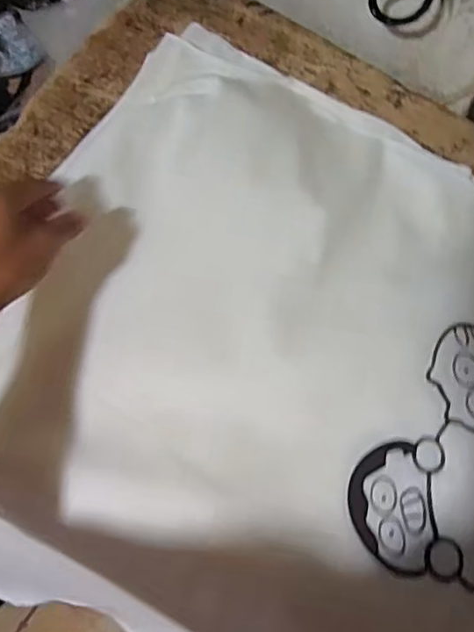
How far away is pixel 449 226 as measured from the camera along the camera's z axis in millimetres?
631

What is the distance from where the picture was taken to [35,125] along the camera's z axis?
2.135 feet

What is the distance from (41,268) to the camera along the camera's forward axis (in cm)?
46.5

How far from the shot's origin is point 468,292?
609mm

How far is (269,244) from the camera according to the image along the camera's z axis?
22.93 inches

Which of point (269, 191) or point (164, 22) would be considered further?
point (164, 22)

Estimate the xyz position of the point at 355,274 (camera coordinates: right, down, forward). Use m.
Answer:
(0.122, -0.043, 0.606)

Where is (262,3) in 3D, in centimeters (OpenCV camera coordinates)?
(3.3, -38.9, 73.8)

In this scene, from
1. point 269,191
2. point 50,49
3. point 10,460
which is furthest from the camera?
point 50,49

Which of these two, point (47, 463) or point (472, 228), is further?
point (472, 228)

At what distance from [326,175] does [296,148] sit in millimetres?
42

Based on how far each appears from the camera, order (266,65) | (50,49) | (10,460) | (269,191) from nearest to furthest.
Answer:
(10,460) < (269,191) < (266,65) < (50,49)

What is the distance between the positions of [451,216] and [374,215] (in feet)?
0.284

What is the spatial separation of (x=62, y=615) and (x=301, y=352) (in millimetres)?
419

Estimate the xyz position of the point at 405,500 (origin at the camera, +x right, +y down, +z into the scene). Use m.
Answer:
(0.156, 0.168, 0.552)

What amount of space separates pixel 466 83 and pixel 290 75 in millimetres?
206

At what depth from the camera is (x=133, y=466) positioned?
51.6cm

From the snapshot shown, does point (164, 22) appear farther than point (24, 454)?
Yes

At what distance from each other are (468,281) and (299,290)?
182 mm

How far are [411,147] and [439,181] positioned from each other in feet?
0.164

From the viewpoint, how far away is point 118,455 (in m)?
0.516

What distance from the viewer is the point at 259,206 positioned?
0.590m

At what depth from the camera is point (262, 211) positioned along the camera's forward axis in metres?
0.590
